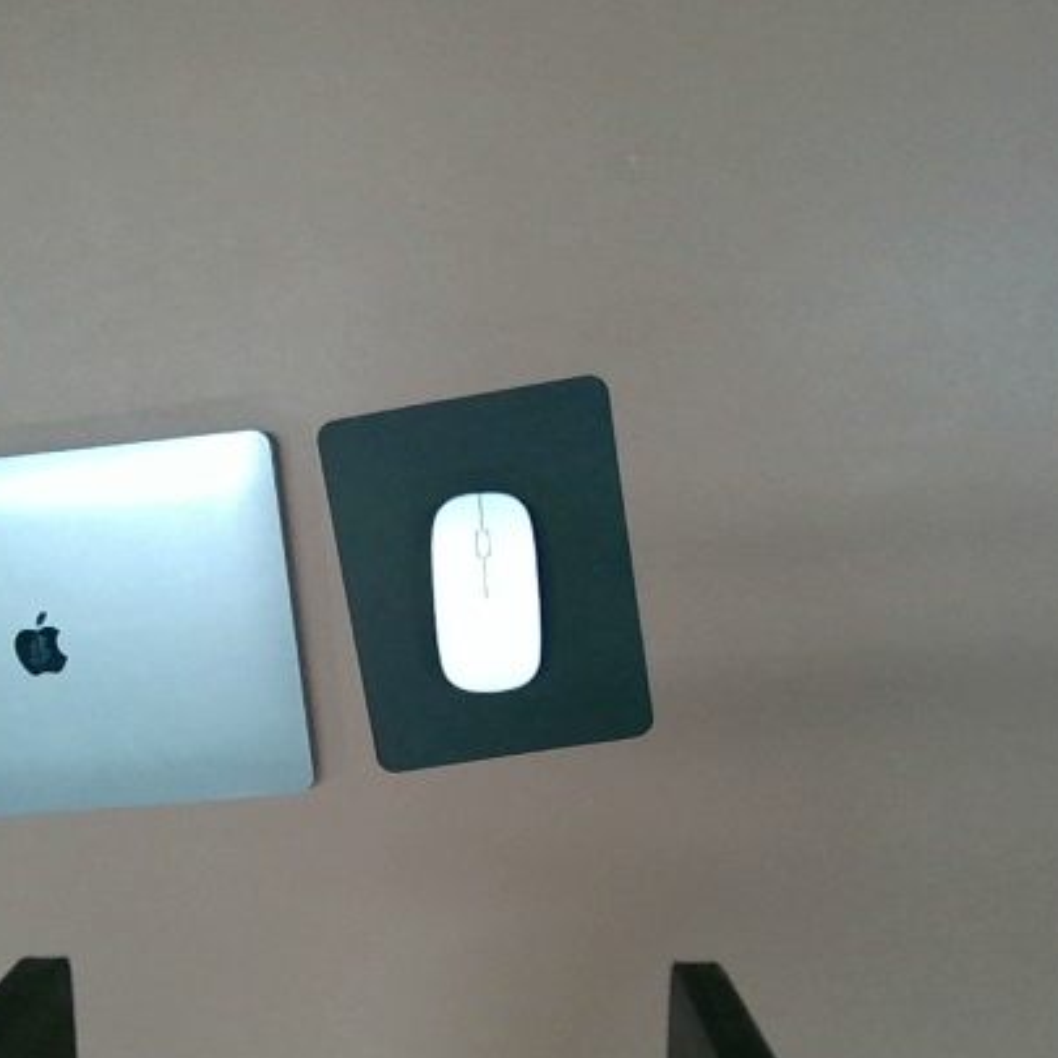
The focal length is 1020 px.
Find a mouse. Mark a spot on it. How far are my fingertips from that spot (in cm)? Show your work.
Where the fingertips would meet: at (370, 1013), depth ≈ 16.4 cm
Mouse: at (487, 594), depth ≈ 56.5 cm
Forward = object depth − fingertip depth = 56.5 − 16.4 = 40.1 cm
Right of the fingertips ≈ 4.0 cm
Down from the fingertips ≈ -8.2 cm
Total distance = √(forward² + right² + down²) = √(40.1² + 4.0² + (-8.2)²) = 41.1 cm
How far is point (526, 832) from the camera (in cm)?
60.9
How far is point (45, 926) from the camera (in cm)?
63.4
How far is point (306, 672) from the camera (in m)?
0.60
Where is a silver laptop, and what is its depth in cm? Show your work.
Pixel: (35, 633)
Edge pixels: (16, 459), (54, 809)
Size in pixels = √((54 − 16)² + (809 − 459)²) = 352 px
Actual size ≈ 21.0 cm
Distance from the camera = focal length × actual size ÷ size in pixels = 1020 × 21.0 ÷ 352 = 60.9 cm
